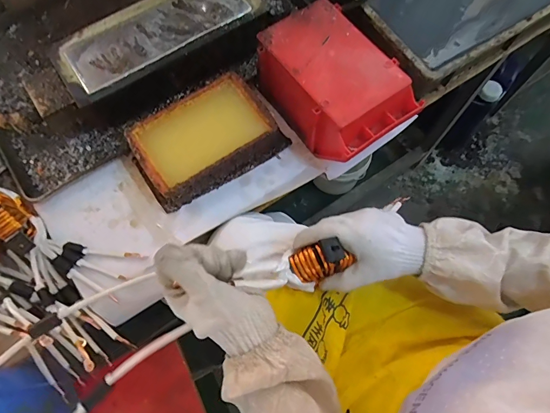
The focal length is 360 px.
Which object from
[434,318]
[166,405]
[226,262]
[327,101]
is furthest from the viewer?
[166,405]

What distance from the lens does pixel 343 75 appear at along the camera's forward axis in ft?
1.72

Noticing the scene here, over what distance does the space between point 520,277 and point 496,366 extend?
163 mm

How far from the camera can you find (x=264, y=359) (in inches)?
12.64

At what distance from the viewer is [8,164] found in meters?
0.60

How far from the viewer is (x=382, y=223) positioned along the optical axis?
1.343 feet

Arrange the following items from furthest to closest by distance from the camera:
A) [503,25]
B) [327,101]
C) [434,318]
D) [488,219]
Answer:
[488,219] → [503,25] → [327,101] → [434,318]

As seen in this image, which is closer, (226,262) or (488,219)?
(226,262)

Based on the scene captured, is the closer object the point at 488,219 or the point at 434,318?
the point at 434,318

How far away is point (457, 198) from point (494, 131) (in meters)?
0.38

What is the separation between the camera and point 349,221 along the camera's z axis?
412mm

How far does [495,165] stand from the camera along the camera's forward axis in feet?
4.78

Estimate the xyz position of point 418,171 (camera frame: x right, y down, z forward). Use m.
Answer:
(0.571, -0.140, 1.433)

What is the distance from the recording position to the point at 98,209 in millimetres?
581

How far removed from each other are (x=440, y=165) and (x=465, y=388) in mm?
1339

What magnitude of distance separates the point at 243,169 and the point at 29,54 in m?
0.47

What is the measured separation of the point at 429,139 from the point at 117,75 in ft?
3.80

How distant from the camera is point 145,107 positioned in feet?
2.11

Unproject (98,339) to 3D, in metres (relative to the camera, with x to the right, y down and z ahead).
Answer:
(-0.258, 0.195, 0.534)

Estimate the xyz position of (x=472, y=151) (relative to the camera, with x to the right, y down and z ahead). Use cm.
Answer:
(81.7, -22.6, 148.7)

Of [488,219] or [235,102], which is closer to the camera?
[235,102]

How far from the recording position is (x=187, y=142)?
1.908ft

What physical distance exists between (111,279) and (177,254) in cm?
28.2
